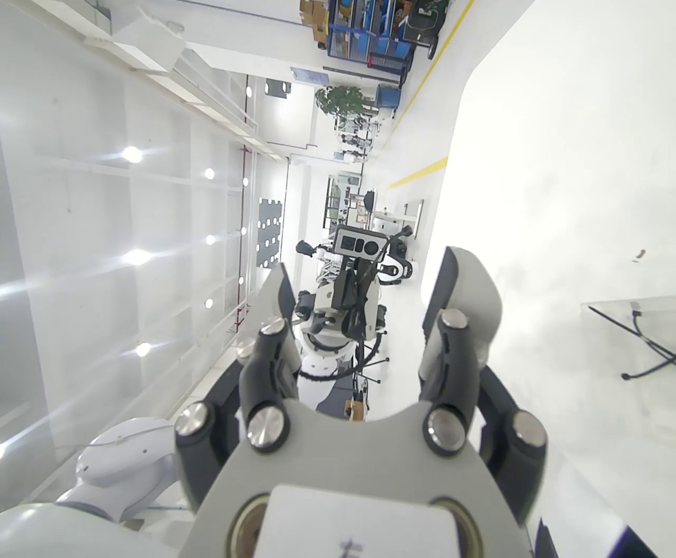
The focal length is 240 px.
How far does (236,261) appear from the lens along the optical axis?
725.1cm

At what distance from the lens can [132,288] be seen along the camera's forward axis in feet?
14.400

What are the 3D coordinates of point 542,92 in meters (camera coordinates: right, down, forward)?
(0.260, -0.238, 0.332)

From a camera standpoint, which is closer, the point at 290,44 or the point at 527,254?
the point at 527,254

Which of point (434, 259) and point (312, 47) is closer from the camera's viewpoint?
point (434, 259)

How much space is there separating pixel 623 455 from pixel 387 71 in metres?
5.428

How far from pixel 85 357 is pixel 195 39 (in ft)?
17.873

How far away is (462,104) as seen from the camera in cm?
57.5

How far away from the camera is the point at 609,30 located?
0.808 feet

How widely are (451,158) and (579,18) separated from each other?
322mm

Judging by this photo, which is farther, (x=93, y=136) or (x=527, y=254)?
(x=93, y=136)

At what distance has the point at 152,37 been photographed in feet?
11.468

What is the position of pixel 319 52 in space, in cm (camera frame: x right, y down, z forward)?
(-67.1, -359.6, 405.0)

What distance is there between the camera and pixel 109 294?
13.261 ft

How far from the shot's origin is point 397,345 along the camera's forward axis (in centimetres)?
304.7

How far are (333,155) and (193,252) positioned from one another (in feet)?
14.755

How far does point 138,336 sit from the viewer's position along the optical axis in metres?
4.544
